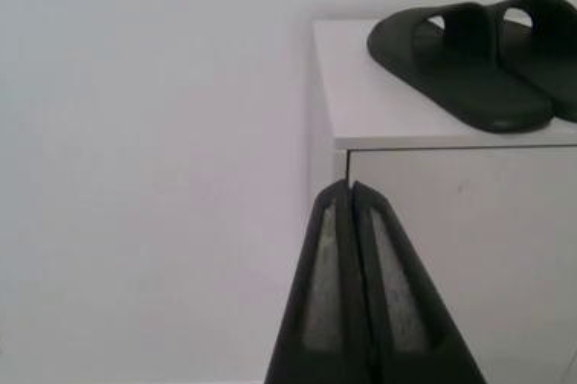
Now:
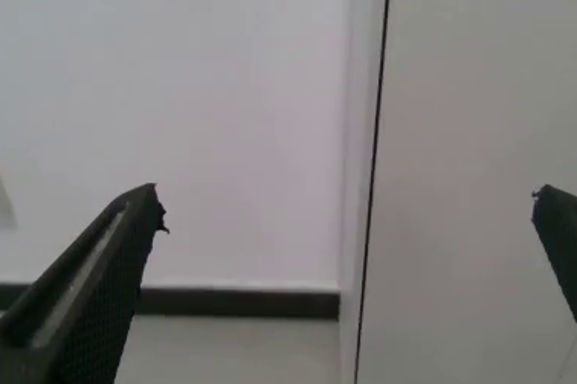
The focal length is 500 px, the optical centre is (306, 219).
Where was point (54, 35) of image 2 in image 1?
[29, 207]
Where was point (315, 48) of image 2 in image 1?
[278, 210]
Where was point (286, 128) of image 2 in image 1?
[253, 270]
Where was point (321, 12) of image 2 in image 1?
[283, 184]
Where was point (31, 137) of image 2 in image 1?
[10, 285]
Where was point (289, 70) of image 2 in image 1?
[255, 228]
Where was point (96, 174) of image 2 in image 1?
[76, 310]
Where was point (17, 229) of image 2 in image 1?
[0, 355]
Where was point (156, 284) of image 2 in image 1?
out of view
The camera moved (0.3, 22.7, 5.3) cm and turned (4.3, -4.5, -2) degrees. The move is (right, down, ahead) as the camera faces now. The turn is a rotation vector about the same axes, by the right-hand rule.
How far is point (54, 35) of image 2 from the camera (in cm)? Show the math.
Match in image 1: (29, 207)
Lens distortion: small
Without the rotation = (29, 207) rotated by (-4.3, 4.5, 2) degrees = (78, 236)
Parallax in y = 236 − 35 = 201 px
Pixels from centre = 236 − 219 = 17 px
Depth = (focal length × move down − pixels from centre × move ahead) ÷ parallax = (500 × 22.7 − 17 × 5.3) ÷ 201 = (11350 − 90.1) ÷ 201 = 11259.9 ÷ 201 = 56.0 cm
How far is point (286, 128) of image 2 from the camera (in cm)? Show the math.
Match in image 1: (253, 270)
Lens distortion: small
Without the rotation = (253, 270) rotated by (-4.3, 4.5, 2) degrees = (290, 307)
Parallax in y = 307 − 128 = 179 px
Pixels from centre = 307 − 219 = 88 px
Depth = (focal length × move down − pixels from centre × move ahead) ÷ parallax = (500 × 22.7 − 88 × 5.3) ÷ 179 = (11350 − 466.4) ÷ 179 = 10883.6 ÷ 179 = 60.8 cm
